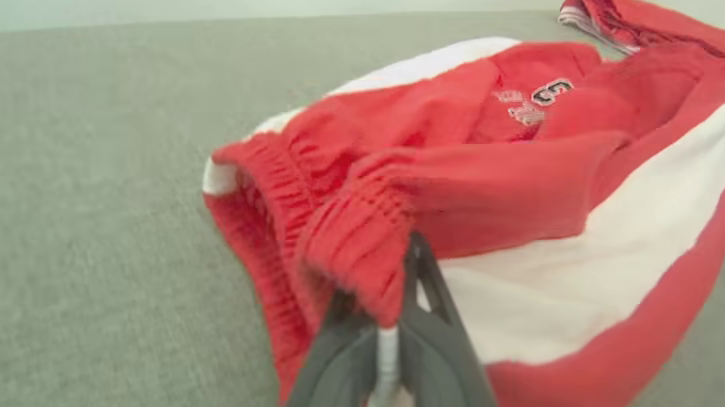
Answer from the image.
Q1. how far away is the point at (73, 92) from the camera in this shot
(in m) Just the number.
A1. 0.262

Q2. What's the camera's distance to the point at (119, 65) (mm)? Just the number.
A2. 291

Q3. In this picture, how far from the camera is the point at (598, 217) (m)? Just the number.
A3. 0.166

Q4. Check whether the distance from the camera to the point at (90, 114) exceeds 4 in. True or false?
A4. true

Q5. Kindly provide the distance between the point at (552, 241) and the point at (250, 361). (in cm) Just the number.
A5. 10.9

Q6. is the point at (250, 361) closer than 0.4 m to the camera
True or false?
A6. true

